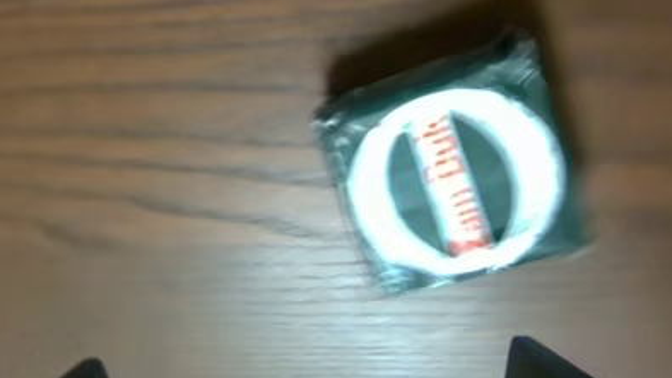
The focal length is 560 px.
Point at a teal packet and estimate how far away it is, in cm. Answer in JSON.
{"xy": [445, 149], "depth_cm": 15.8}
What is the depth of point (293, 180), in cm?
19.2
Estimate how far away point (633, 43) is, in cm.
15.5
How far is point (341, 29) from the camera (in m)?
0.17
